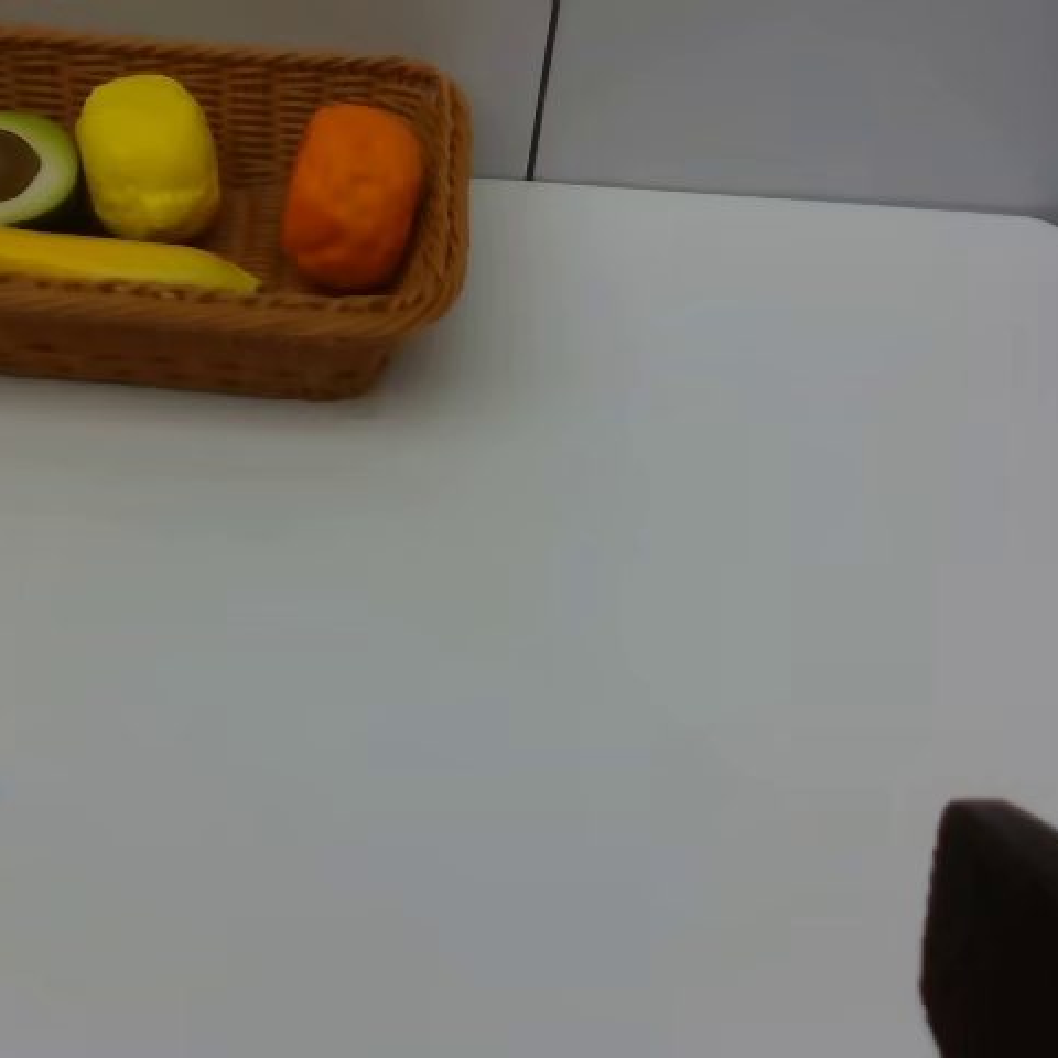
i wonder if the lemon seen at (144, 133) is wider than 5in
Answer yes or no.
no
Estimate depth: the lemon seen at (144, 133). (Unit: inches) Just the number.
21.7
